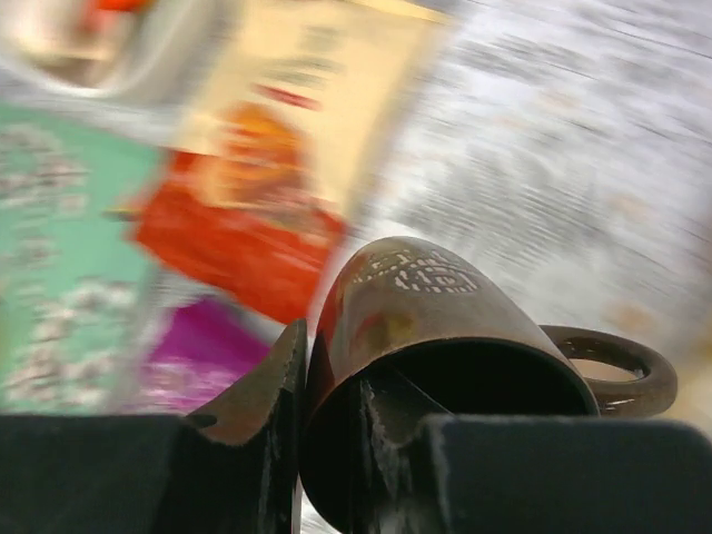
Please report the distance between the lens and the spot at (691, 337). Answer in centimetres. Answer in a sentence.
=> The distance from the camera to the spot at (691, 337) is 33.5 cm.
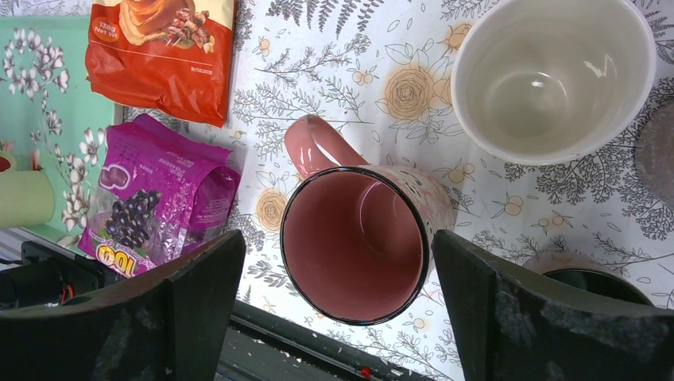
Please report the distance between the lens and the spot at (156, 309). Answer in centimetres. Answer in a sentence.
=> The distance from the camera to the spot at (156, 309) is 8.0 cm.
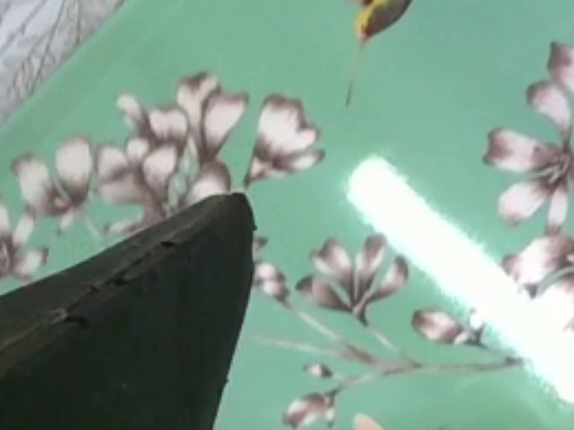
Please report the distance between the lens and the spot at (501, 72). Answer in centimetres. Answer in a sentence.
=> The distance from the camera to the spot at (501, 72) is 37.6 cm.
